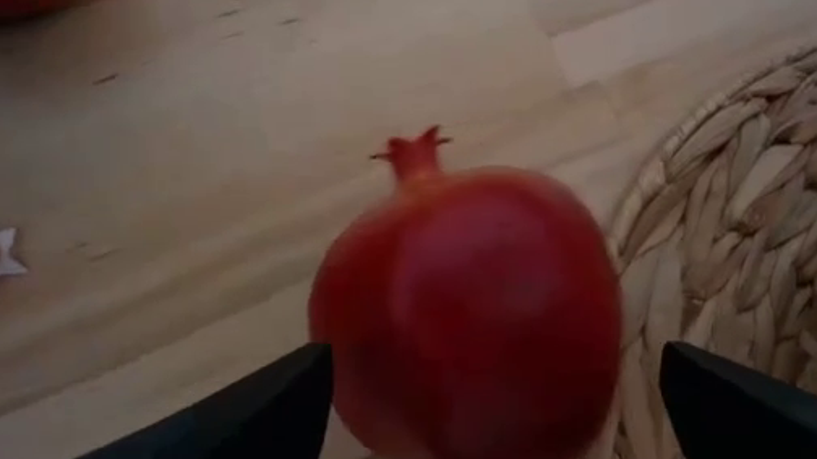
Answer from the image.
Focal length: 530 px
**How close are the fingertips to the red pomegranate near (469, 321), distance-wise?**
0.6 inches

